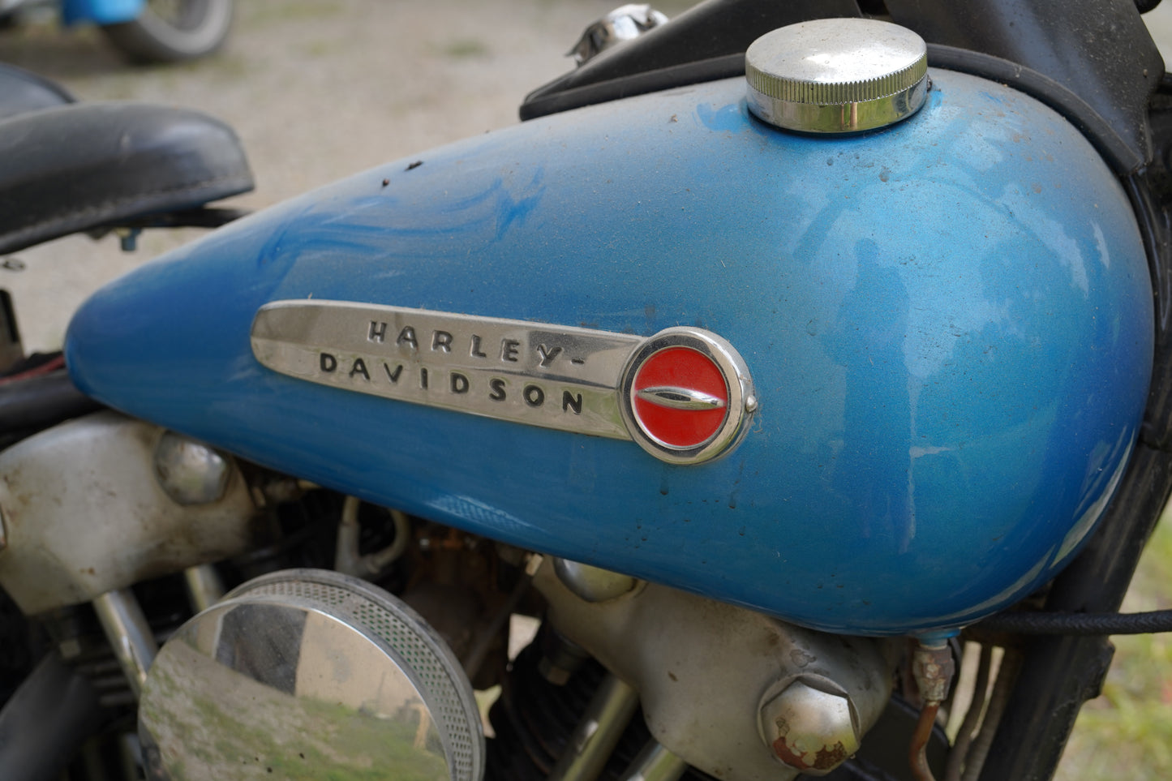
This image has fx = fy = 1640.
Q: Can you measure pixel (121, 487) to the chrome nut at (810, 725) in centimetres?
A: 46.6
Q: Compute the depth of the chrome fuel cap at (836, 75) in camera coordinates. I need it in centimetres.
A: 79.5
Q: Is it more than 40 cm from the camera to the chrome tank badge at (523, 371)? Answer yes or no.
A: yes
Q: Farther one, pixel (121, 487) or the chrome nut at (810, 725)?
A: pixel (121, 487)
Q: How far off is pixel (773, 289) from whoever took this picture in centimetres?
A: 78.2
